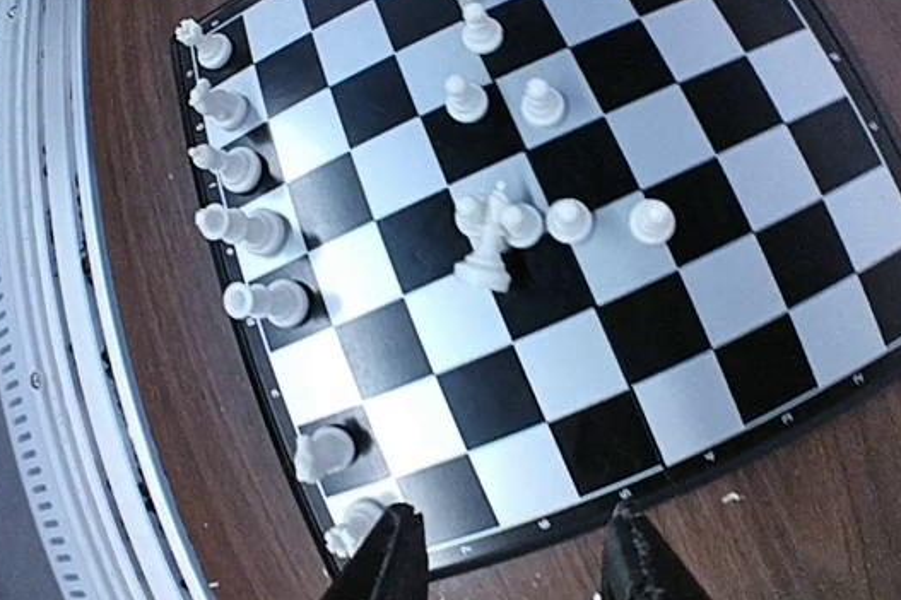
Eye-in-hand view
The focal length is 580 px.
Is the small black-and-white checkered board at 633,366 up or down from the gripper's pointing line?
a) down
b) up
a
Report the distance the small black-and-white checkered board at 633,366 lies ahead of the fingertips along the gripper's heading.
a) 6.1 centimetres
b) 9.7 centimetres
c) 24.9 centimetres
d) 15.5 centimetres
b
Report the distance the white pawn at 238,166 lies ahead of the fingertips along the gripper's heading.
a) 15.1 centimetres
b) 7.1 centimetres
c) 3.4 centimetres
a
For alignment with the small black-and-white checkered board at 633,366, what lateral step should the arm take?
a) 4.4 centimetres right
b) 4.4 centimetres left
a
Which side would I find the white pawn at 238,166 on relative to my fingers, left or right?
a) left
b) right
a
